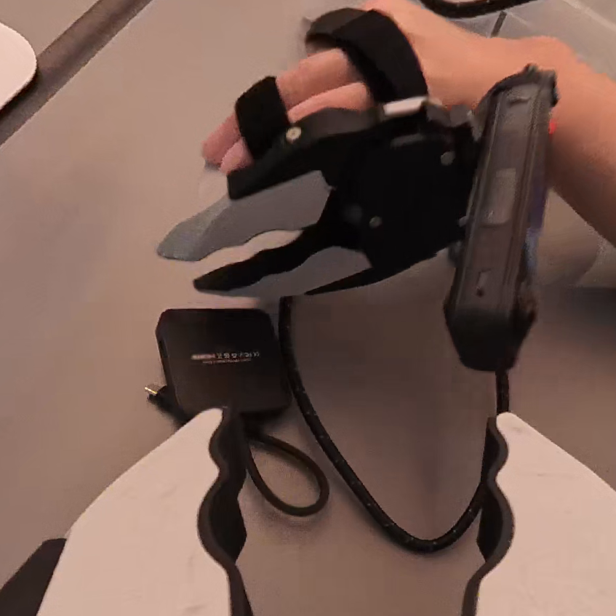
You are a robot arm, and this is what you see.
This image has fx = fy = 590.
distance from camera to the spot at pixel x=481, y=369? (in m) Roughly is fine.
Somewhere near 0.23 meters.
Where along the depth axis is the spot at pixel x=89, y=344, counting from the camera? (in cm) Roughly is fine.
33 centimeters.
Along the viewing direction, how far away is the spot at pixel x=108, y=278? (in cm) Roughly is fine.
That's 35 centimeters.
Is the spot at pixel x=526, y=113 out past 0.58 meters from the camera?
No.
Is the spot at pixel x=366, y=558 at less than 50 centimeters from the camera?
Yes.
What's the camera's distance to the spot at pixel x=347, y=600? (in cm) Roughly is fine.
About 27 centimeters from the camera.
